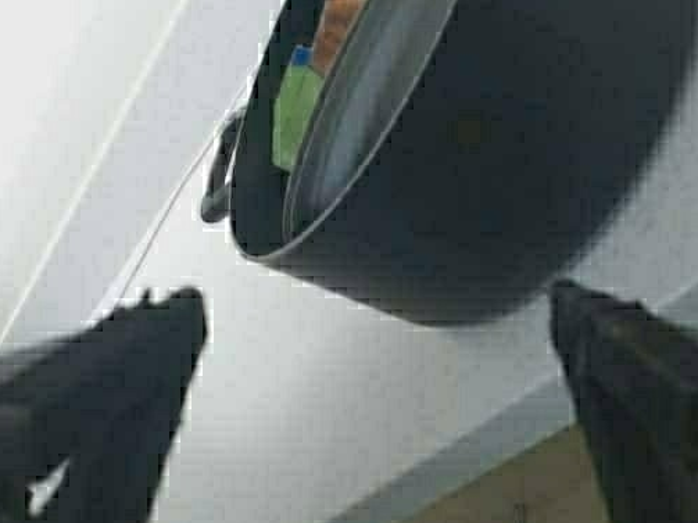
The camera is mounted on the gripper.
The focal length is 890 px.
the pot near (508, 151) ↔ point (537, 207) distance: 2.5 cm.
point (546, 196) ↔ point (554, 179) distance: 0.7 cm.
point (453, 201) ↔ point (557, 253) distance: 4.5 cm.
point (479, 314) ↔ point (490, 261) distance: 3.8 cm.
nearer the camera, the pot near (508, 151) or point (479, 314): The pot near (508, 151).
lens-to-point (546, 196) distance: 28.2 cm.
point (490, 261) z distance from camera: 30.5 cm.
